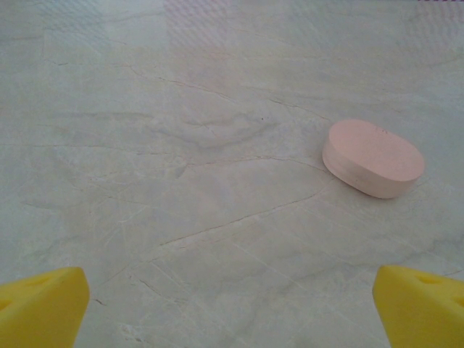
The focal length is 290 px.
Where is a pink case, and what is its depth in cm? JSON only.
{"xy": [373, 158], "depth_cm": 17.0}
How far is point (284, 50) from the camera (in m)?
0.29
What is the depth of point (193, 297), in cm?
14.4
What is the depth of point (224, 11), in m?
0.34
